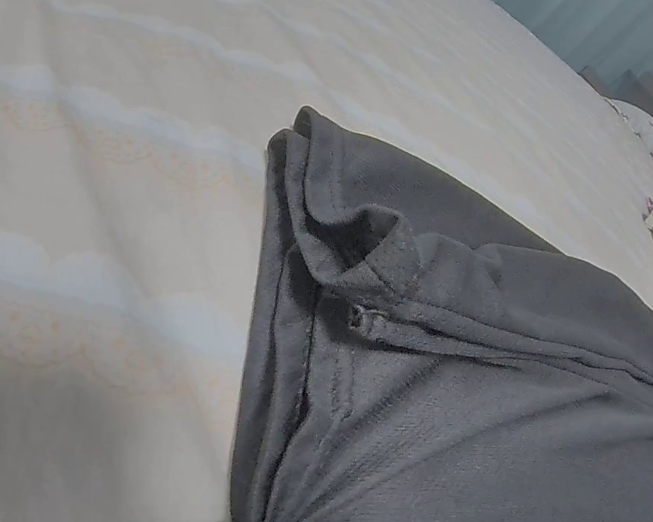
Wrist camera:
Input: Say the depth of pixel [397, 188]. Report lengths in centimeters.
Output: Maybe 16.5 centimeters.
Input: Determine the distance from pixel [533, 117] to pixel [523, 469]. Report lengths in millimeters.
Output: Straight line: 415 millimeters.
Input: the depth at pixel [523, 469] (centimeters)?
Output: I'd say 13.2 centimeters.
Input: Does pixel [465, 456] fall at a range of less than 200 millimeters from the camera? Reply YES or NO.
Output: YES.
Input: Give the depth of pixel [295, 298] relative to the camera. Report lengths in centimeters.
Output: Close to 11.6 centimeters.
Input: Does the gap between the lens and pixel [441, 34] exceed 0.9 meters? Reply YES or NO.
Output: NO.
